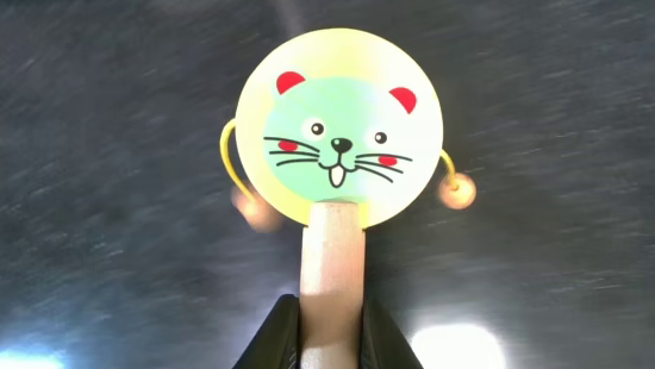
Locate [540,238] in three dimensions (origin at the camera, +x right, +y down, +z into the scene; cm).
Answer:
(8.8, 2.2, 15.9)

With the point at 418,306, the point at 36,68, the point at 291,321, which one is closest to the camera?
the point at 291,321

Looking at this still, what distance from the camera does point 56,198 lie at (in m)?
0.17

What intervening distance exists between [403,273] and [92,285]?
13.5 cm

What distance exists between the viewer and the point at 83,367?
16.8 cm

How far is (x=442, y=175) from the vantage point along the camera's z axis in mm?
162

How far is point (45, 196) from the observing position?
0.18 metres

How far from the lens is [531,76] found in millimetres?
164

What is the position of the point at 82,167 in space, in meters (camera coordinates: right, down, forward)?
(-0.110, -0.008, 0.175)

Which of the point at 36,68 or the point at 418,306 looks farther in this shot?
the point at 36,68

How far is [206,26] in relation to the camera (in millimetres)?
175

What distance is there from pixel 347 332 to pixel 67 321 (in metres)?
0.15

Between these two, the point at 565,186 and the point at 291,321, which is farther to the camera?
the point at 565,186

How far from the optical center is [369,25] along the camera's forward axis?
6.67 inches

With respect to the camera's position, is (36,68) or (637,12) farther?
(36,68)

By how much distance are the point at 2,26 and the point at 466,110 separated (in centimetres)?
22.0

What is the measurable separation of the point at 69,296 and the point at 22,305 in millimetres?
23

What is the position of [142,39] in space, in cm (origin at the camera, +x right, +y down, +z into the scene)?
(-8.4, -6.6, 17.7)

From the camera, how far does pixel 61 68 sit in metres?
0.18

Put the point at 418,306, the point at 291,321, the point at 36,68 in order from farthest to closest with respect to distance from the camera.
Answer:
the point at 36,68 > the point at 418,306 > the point at 291,321

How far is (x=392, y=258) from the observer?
161 mm

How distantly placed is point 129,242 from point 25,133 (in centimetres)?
7.2

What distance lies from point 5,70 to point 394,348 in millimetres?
217
